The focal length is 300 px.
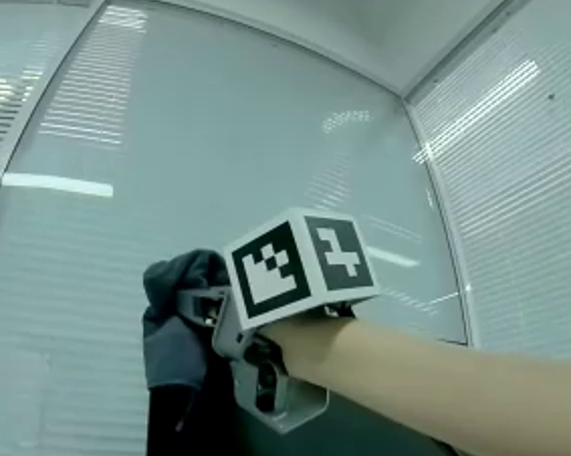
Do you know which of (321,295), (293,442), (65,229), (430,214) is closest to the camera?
(321,295)

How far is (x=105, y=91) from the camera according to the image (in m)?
0.698

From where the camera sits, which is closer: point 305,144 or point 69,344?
point 69,344

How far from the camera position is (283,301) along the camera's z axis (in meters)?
0.188

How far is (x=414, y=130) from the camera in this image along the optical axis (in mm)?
1367

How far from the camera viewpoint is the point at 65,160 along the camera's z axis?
0.555 meters

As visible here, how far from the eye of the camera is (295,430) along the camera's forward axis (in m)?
0.313

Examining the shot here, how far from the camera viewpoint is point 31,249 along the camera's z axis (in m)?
0.434

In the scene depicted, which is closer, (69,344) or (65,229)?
(69,344)

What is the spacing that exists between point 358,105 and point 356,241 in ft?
3.708

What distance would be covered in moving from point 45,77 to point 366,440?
3.391 feet

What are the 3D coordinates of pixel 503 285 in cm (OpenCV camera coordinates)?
(67.4, 13.5, 86.2)

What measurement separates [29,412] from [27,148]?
53.7 cm

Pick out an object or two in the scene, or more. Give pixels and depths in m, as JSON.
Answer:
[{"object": "cloth", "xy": [168, 317], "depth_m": 0.298}, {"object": "monitor", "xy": [388, 454], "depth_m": 0.357}]

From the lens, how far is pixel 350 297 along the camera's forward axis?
19.0 centimetres

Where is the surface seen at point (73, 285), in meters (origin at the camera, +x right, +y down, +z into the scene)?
(-0.363, 0.081, 0.441)

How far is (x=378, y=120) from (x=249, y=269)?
1197 millimetres

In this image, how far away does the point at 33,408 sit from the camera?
30.9 cm
